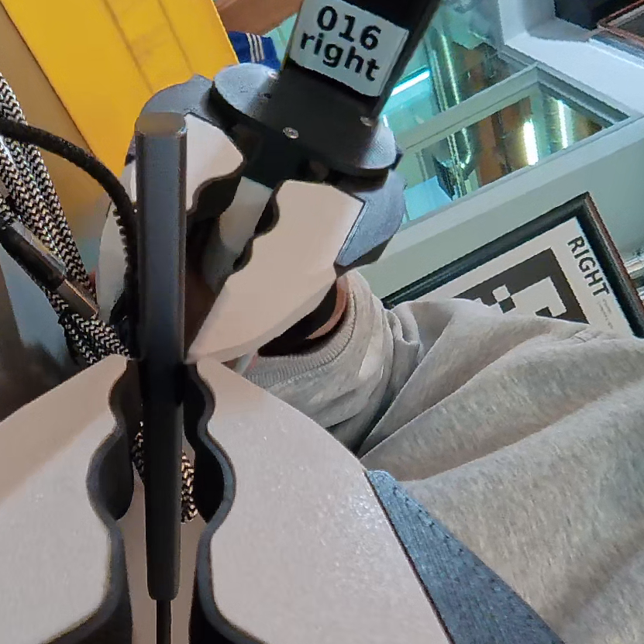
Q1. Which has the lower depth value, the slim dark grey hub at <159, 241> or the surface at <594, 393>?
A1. slim dark grey hub at <159, 241>

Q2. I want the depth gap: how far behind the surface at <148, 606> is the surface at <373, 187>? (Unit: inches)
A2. 1.5

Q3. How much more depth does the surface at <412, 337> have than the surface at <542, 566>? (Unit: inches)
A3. 4.6

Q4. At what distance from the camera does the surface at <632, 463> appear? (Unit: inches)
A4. 14.8

